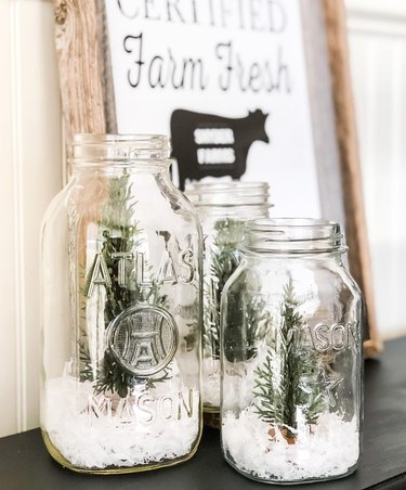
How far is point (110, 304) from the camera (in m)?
0.687
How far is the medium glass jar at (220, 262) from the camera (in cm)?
76.4
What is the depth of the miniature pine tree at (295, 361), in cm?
66.4
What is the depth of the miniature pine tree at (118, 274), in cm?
67.3
